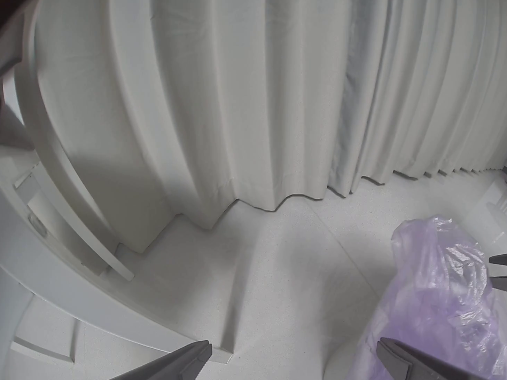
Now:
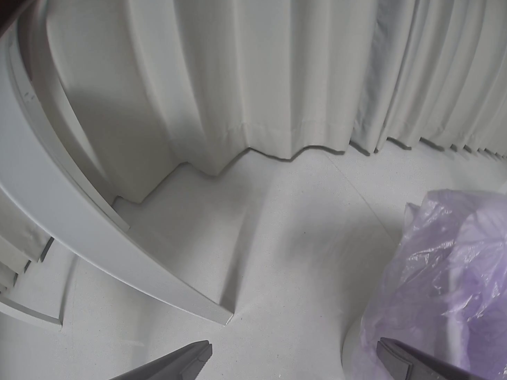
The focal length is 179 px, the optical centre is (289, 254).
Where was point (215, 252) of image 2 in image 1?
[213, 301]
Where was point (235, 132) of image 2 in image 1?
[224, 187]
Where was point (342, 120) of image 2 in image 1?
[318, 172]
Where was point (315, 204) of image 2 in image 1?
[297, 252]
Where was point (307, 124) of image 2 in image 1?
[288, 177]
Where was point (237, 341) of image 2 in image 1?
[237, 376]
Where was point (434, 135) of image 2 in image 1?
[406, 167]
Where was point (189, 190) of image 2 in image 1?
[186, 241]
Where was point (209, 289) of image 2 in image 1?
[210, 335]
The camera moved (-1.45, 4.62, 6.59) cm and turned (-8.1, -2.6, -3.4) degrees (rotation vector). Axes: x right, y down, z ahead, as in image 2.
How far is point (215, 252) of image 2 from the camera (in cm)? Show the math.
In image 1: (213, 301)
Lens distortion: too large to triangulate
Estimated depth ≈ 34.3 cm
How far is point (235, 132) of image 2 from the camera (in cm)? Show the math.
In image 1: (224, 187)
Lens distortion: too large to triangulate
Estimated depth ≈ 40.9 cm
